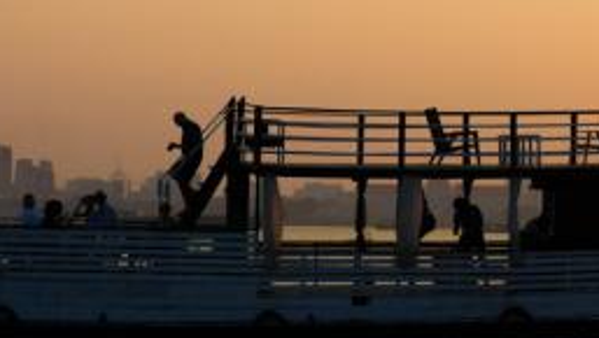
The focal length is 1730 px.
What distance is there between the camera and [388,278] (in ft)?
94.1

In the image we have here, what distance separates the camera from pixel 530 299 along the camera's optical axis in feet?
94.1

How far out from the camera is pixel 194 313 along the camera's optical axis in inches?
1114

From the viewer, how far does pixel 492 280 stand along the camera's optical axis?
28777 mm

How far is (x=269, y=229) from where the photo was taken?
28704mm

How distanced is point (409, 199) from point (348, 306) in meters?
2.04

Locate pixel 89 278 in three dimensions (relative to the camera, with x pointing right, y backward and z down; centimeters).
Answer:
(-335, -2835, 175)

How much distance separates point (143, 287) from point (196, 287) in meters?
0.86

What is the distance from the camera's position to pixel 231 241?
28.4 m

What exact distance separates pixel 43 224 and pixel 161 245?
6.79 feet

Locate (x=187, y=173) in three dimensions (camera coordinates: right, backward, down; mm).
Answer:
(-1844, -29006, 73)

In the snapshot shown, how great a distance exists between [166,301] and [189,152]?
258 centimetres

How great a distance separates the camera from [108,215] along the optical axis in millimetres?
28952

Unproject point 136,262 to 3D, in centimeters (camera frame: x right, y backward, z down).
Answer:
(-261, -2834, 149)

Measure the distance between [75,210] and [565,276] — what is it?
321 inches

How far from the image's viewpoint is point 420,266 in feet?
94.0

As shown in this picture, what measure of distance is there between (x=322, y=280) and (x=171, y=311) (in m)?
2.50

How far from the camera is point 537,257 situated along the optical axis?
2877 cm
